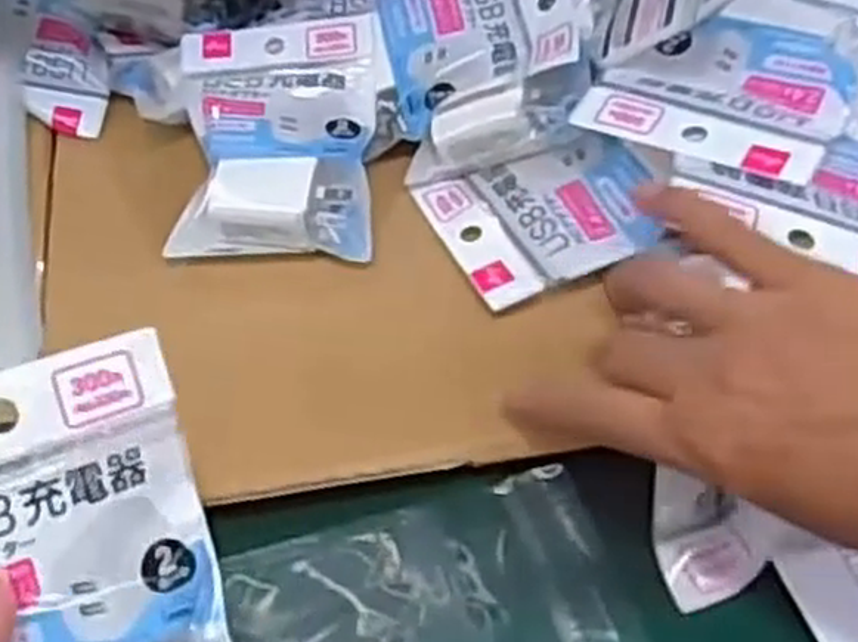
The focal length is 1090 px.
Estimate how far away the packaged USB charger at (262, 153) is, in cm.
51.7
